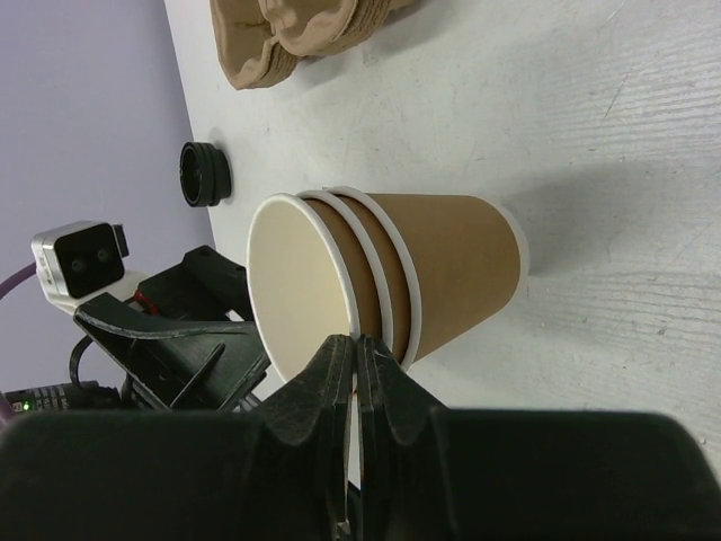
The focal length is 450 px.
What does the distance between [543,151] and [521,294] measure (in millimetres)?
83

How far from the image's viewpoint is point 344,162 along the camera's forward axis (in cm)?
38.4

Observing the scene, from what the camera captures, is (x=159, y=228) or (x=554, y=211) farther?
(x=159, y=228)

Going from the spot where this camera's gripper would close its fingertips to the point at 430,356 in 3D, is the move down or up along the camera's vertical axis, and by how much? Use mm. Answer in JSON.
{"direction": "down", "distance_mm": 50}

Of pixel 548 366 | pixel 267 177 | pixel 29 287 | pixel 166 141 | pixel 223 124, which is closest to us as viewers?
pixel 548 366

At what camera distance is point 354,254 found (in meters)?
0.147

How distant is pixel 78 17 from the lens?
0.666 meters

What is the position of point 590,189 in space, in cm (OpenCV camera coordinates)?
(11.4, -3.9, 21.5)

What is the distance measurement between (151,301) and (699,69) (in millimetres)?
305

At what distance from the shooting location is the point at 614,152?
202 millimetres

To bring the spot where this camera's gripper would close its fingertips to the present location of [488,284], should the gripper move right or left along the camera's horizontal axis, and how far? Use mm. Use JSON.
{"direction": "right", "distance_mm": 59}

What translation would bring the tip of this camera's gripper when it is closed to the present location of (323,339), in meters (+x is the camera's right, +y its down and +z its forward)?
(-0.013, 0.014, 0.055)

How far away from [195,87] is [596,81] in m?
0.604

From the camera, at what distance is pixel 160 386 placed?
0.785 feet

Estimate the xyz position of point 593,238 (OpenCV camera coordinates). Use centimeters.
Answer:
(11.7, -1.5, 21.9)

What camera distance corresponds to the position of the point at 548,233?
0.240m

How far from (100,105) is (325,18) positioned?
599 millimetres

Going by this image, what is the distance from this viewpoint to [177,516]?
0.091 feet

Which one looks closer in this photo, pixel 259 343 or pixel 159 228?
pixel 259 343

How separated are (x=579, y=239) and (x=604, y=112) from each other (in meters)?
0.062

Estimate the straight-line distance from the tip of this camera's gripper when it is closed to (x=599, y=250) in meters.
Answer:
0.143

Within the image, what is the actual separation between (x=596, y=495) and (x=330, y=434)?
4.9 centimetres

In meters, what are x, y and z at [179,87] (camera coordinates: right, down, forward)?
(-0.307, -0.313, 0.758)

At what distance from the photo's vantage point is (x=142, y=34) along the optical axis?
71.7 cm

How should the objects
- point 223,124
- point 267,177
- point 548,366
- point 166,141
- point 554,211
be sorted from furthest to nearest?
point 166,141
point 223,124
point 267,177
point 548,366
point 554,211

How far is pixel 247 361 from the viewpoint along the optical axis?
0.225 m
